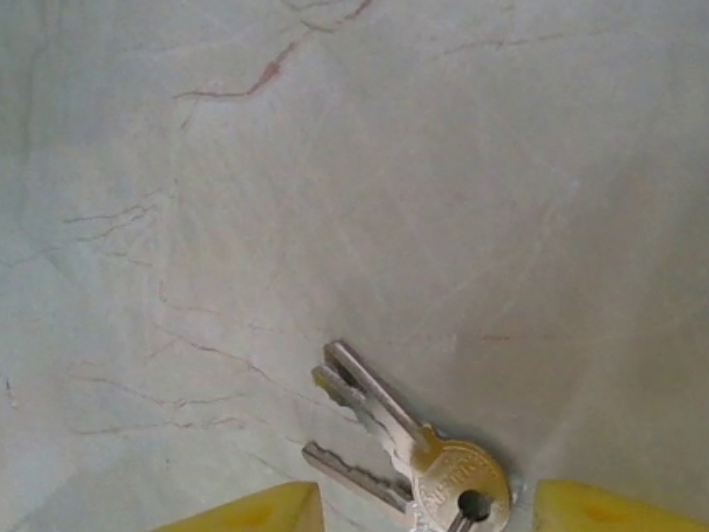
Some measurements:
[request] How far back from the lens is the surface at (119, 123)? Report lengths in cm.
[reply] Its depth is about 12.5 cm.
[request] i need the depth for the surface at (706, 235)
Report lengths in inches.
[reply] Approximately 2.7 in.
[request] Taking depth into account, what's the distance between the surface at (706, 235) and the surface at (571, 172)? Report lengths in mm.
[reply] It's about 17 mm.
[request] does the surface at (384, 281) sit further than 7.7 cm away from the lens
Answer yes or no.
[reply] yes
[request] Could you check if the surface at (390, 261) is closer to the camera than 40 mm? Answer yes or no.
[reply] no
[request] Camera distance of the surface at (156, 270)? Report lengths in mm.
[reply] Around 135 mm.
